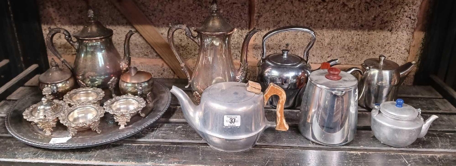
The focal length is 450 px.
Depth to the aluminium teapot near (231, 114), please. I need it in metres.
The depth is 0.971 metres.
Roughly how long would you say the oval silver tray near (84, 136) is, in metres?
It measures roughly 0.375 metres.
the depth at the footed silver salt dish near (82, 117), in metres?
Close to 1.119 metres.
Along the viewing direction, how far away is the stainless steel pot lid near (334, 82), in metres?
The depth is 1.003 metres.
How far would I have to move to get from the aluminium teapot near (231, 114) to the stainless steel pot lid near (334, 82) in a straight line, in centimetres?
They're about 24.2 centimetres apart.
